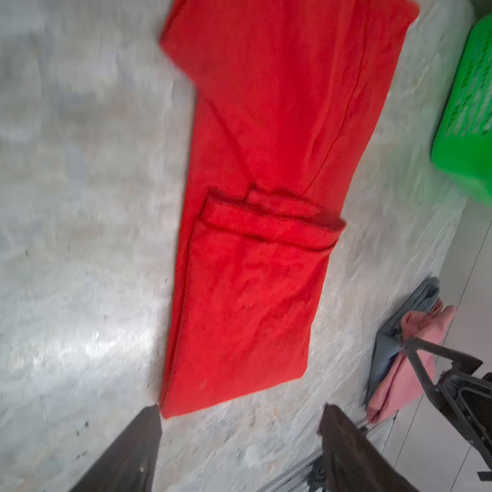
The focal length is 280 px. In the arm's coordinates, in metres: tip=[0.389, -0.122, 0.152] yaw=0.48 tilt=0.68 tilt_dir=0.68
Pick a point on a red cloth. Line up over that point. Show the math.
Red cloth: at (291, 65)
Going straight down, the gripper lands at: (119, 279)
Error right in the image ≈ 0.150 m
Error up in the image ≈ 0.144 m
Image right, in the arm's axes = (cos(yaw), sin(yaw)) = (cos(0.48), sin(0.48)) = (0.887, 0.462)
Image up, in the arm's axes = (-sin(yaw), cos(yaw)) = (-0.462, 0.887)
Move = error right × image right + error up × image up = 0.150 × (0.887, 0.462) + 0.144 × (-0.462, 0.887) = (0.067, 0.197) m
Target = tip + move = (0.389, -0.122) + (0.067, 0.197) = (0.456, 0.075) m
Length of the move = √(0.067² + 0.197²) = 0.208 m
Lined up before the move (within 0.02 m)? 0.208 ≥ 0.02, so no
